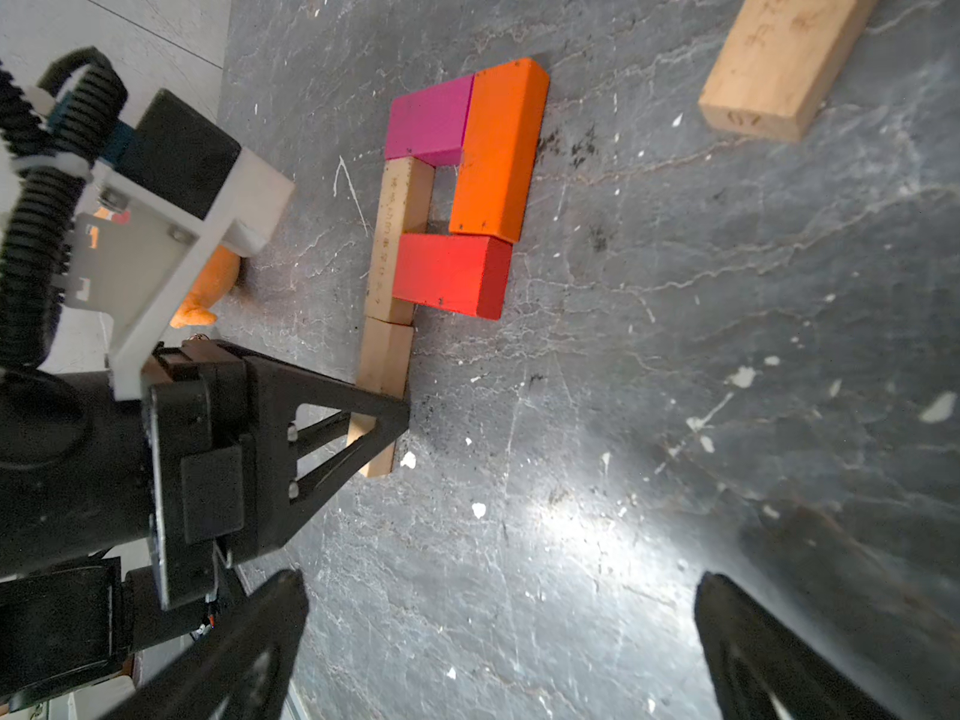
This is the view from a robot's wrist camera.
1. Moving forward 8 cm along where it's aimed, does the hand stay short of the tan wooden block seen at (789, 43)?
no
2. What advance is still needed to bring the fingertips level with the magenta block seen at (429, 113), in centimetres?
15.1 cm
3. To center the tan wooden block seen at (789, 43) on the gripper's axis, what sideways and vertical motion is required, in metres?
right 0.066 m, up 0.108 m
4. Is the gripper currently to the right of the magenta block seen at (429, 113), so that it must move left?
yes
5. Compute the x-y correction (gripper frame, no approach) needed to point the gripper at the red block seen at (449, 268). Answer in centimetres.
left 2.6 cm, up 4.4 cm
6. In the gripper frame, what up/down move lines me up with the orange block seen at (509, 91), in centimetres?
up 10.5 cm
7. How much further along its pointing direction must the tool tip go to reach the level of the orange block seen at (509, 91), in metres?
0.118 m
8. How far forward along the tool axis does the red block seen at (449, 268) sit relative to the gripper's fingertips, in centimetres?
10.8 cm
